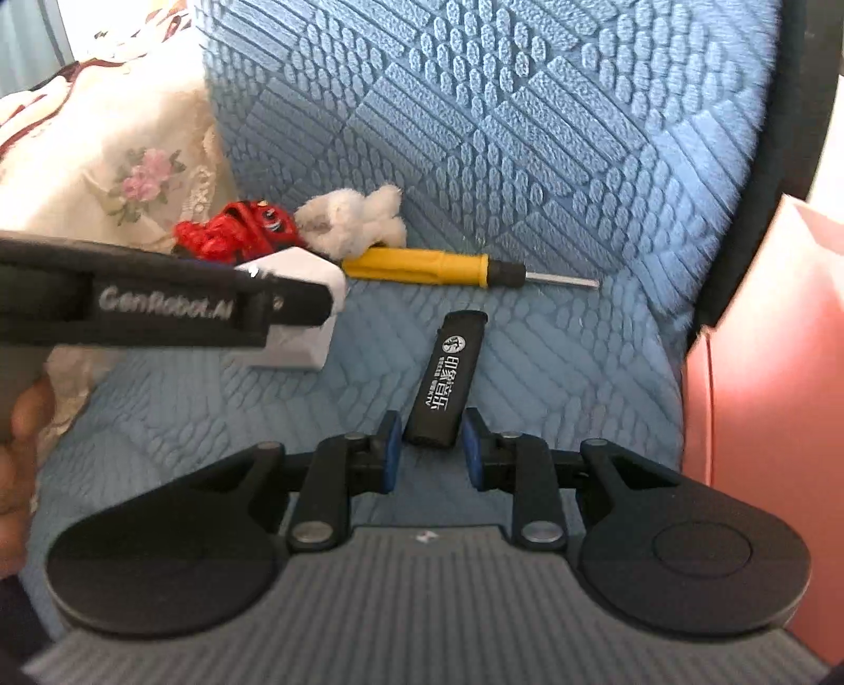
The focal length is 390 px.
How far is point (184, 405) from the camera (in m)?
0.186
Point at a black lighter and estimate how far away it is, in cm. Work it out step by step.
Location: (447, 376)
Edges: (425, 372), (471, 384)
Size in pixels = √((471 − 425)² + (384 − 372)²) = 48 px
Actual size ≈ 2.0 cm
Depth = focal length × actual size ÷ size in pixels = 390 × 2.0 ÷ 48 = 16.2 cm
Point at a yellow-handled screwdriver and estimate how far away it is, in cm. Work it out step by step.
Location: (437, 266)
Edges: (342, 261), (577, 277)
Size in pixels = √((577 − 342)² + (277 − 261)²) = 236 px
Actual size ≈ 13.7 cm
Depth = focal length × actual size ÷ size in pixels = 390 × 13.7 ÷ 236 = 22.6 cm
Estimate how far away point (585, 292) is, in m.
0.205
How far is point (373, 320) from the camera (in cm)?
20.9
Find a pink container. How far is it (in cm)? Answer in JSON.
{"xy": [765, 369], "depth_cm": 10.7}
